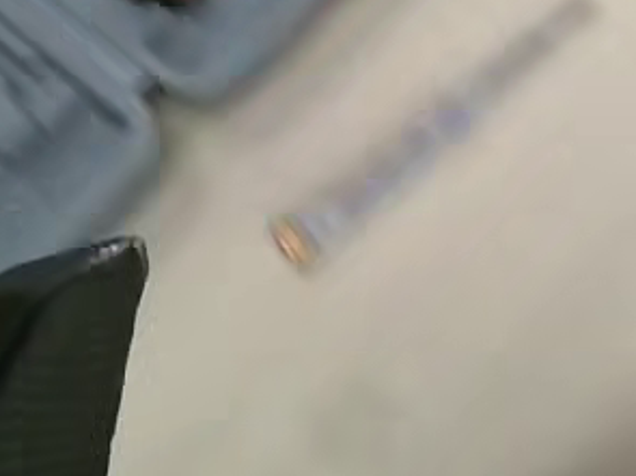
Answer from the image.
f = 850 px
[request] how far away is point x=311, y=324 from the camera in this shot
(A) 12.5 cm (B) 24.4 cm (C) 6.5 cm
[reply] B
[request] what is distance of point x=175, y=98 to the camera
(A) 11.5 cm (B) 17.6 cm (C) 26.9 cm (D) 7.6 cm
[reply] C
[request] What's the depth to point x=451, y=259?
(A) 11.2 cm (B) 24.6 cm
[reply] B
